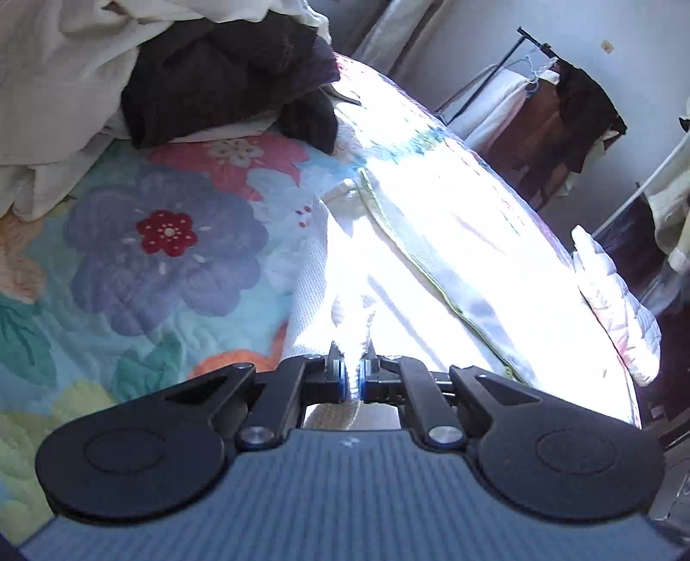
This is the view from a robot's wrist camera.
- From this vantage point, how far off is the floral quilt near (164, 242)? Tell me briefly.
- I'd estimate 0.211 m.
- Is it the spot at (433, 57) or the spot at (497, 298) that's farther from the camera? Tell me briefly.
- Probably the spot at (433, 57).
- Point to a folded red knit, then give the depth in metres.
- I don't see a folded red knit.
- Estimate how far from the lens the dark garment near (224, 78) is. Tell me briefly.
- It's about 0.260 m away.
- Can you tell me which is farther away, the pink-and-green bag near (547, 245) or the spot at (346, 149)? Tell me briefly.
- There isn't a pink-and-green bag in this view.
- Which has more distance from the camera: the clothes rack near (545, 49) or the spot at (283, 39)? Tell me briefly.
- The clothes rack near (545, 49).
